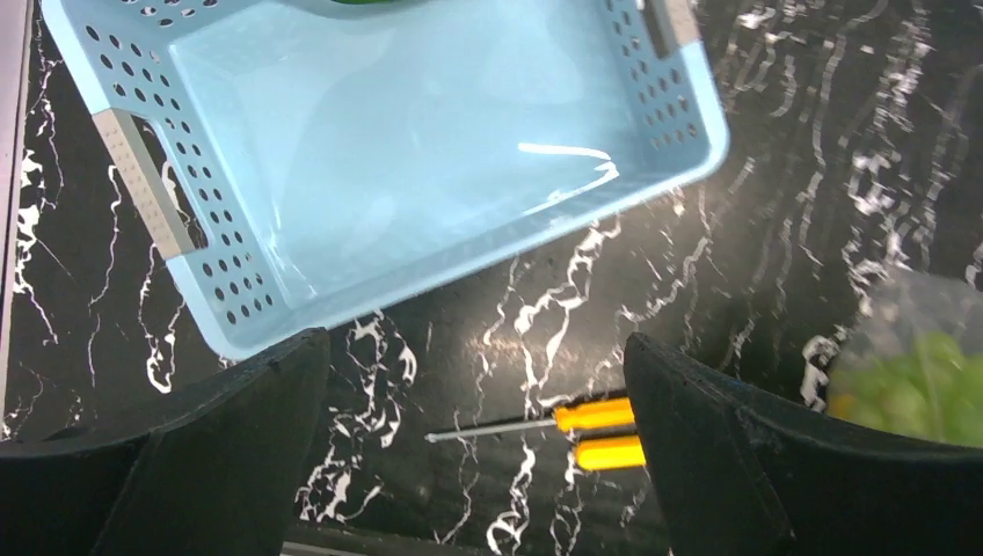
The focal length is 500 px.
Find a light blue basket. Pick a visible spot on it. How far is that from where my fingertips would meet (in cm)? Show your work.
Where the fingertips would meet: pixel (474, 342), depth ≈ 14.9 cm
Light blue basket: pixel (400, 138), depth ≈ 33.0 cm
Ahead = object depth - fingertip depth = 33.0 - 14.9 = 18.1 cm
Right of the fingertips ≈ -5.2 cm
Down from the fingertips ≈ -11.3 cm
Straight-line distance = √(ahead² + right² + down²) = √(18.1² + (-5.2)² + (-11.3)²) = 22.0 cm
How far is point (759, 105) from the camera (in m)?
0.336
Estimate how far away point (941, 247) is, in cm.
35.4
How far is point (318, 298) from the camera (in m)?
0.339
